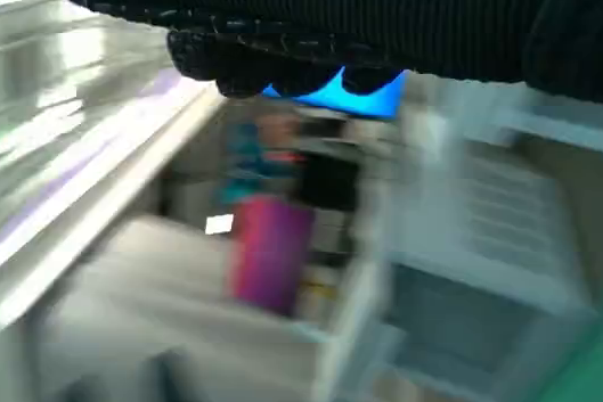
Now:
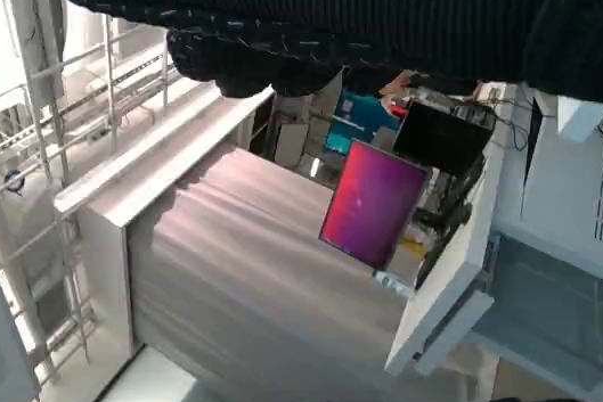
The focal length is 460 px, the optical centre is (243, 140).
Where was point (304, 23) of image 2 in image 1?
on the gripper
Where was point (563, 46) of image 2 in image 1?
on the gripper
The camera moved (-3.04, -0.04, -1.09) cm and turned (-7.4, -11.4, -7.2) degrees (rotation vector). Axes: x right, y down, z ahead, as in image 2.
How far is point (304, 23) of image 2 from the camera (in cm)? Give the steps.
Match in image 1: it moves with the camera, so can't triangulate
Estimated depth ≈ 7.1 cm
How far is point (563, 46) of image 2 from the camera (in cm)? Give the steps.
Match in image 1: it moves with the camera, so can't triangulate
Estimated depth ≈ 5.4 cm
